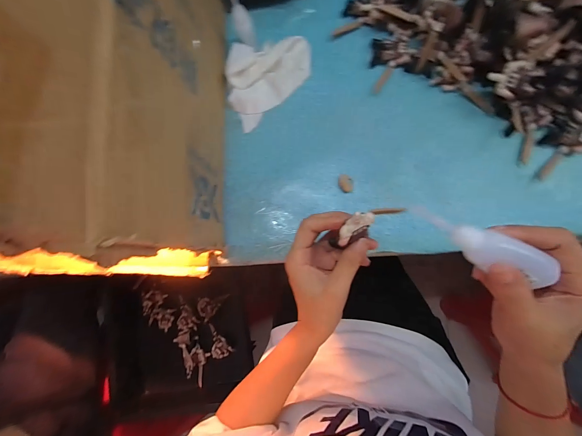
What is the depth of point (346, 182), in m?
0.363
